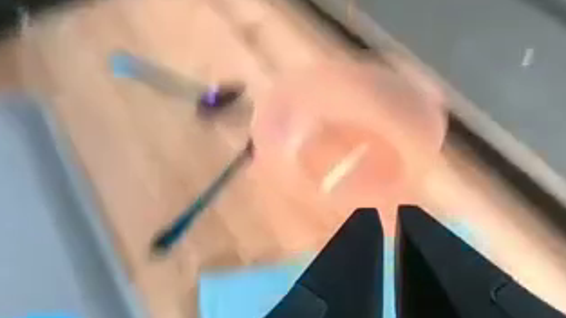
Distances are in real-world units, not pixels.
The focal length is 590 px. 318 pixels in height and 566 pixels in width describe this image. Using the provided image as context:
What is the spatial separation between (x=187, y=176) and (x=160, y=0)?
319 mm

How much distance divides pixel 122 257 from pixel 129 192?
0.237ft

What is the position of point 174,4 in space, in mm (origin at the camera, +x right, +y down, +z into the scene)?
(-142, -205, 783)

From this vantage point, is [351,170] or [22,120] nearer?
[351,170]

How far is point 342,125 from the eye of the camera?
604 mm

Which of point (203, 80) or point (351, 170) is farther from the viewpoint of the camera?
point (203, 80)

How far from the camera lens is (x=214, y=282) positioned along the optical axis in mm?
493

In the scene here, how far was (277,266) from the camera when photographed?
1.635 feet

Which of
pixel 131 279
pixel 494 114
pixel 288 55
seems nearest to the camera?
pixel 131 279

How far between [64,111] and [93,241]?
0.192 metres

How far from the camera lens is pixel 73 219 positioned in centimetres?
55.7

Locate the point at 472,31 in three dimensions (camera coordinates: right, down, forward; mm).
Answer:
(687, -461, 2065)

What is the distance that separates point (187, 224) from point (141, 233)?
0.041 m

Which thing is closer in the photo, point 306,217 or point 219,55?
point 306,217

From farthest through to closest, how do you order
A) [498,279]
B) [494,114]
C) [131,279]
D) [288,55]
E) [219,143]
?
1. [494,114]
2. [288,55]
3. [219,143]
4. [131,279]
5. [498,279]

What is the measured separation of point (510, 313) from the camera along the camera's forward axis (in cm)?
6.3

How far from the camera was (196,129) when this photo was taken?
24.57 inches

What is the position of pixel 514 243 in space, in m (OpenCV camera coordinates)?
(0.198, 0.072, 0.492)

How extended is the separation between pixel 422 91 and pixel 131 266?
0.302 metres

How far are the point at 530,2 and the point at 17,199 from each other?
2.058 m

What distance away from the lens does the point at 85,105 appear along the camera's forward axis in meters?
0.666

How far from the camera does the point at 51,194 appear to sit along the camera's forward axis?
1.902 feet

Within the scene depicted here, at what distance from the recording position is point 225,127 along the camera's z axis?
62.2cm
